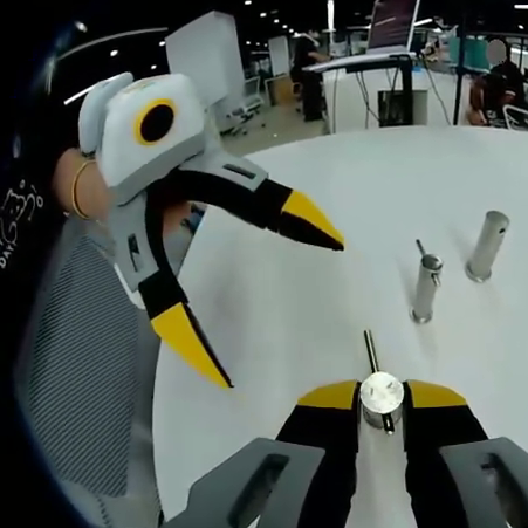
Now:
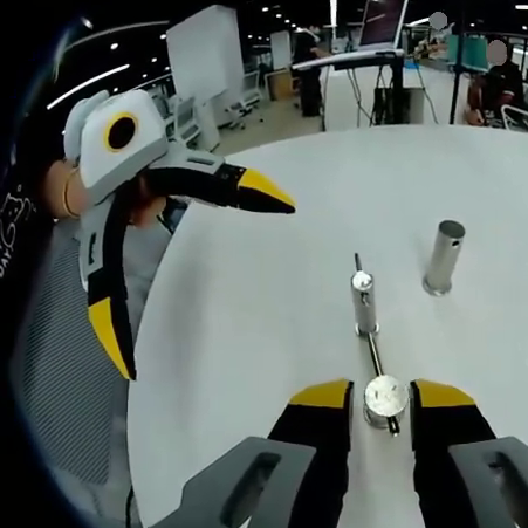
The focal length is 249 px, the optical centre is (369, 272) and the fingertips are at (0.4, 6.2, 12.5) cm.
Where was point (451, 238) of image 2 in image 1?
[498, 226]
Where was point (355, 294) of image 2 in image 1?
[423, 276]
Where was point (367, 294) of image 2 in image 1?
[436, 275]
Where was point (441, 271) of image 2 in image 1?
[485, 257]
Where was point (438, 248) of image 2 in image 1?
[485, 235]
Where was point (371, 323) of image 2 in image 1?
[428, 307]
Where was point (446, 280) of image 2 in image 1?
[488, 267]
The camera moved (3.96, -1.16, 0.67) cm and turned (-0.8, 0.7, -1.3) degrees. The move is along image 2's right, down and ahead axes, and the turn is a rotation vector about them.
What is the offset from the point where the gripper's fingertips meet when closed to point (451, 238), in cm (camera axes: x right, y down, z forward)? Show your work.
In image 1: (498, 226)
Lens distortion: too large to triangulate
Depth by eye ≈ 16.1 cm
Right of the camera ≈ 5.5 cm
Down from the camera ≈ -2.3 cm
Offset = (right, down, depth) - fingertips = (5.5, -2.3, 16.1) - (0.4, 6.2, 12.5) = (5.1, -8.5, 3.6) cm
If I closed now, would that point be between the fingertips? no
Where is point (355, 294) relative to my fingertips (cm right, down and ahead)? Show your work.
In image 1: (423, 276)
Lens distortion: small
Corrected for the turn = (423, 276) rotated by (0.8, -0.7, 1.3) degrees = (420, 274)
Parallax in x = 420 - 355 = 65 px
Pixels from centre = 420 - 369 = 51 px
Depth = (focal length · move right - pixels from centre · move ahead) / parallax = (249 · 3.96 - 51 · 0.67) / 65 = (986.04 - 34.17) / 65 = 951.87 / 65 = 14.6 cm
Right of the camera = (x - centre x) · depth / focal length = (355 - 369) · 14.6 / 249 = -0.8 cm
Down from the camera = (y - centre y) · depth / focal length = (294 - 272) · 14.6 / 249 = 1.3 cm
Offset = (right, down, depth) - fingertips = (-0.8, 1.3, 14.6) - (0.4, 6.2, 12.5) = (-1.2, -4.9, 2.1) cm
If I closed now, would that point be between the fingertips? no
